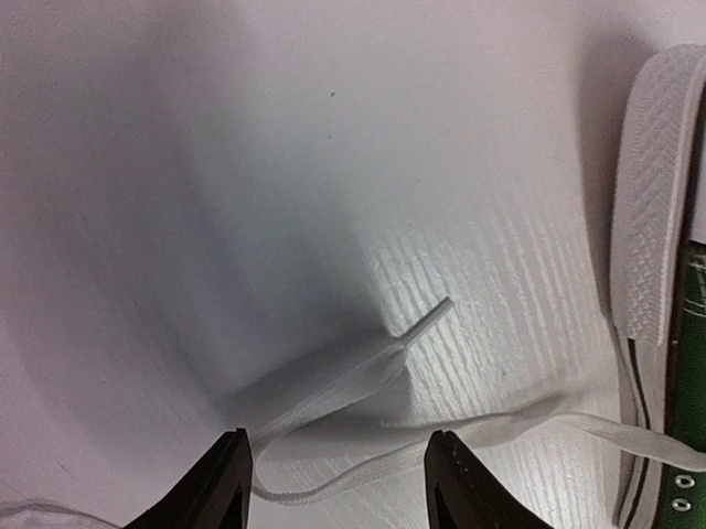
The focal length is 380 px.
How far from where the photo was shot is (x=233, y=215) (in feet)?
0.309

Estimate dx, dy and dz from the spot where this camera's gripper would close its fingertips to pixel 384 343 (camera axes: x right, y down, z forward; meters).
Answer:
(0.011, -0.028, 0.010)

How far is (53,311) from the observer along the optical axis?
9.3cm

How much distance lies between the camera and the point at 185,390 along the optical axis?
101mm

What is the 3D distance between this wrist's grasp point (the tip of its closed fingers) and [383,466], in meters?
0.028

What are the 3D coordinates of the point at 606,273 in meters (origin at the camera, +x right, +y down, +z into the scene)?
(0.091, 0.006, 0.108)

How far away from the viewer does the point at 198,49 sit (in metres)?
0.086

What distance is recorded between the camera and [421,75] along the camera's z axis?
3.63 inches

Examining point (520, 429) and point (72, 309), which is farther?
point (520, 429)

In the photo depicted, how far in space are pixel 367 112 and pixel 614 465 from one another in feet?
0.615

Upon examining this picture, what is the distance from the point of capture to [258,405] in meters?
0.104

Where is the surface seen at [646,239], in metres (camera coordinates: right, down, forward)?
(0.087, -0.005, 0.084)

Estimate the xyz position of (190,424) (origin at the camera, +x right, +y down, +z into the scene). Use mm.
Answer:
(-48, 52, 103)

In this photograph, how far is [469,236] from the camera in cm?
10.1

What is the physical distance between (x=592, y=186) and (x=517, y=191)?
3.1 centimetres

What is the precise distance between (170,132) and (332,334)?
70 millimetres

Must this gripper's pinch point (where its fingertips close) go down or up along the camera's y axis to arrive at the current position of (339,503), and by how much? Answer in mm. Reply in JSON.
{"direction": "down", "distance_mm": 35}

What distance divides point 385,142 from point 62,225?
9.6cm

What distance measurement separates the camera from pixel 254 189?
0.307 feet

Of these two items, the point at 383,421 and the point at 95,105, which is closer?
the point at 95,105

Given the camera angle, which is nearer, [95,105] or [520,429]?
[95,105]

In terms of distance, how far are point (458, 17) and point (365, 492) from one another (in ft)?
0.508

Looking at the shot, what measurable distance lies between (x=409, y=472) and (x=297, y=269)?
0.080m

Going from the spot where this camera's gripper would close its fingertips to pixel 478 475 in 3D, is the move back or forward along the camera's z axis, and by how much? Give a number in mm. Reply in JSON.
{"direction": "back", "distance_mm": 26}

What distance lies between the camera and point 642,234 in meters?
0.085
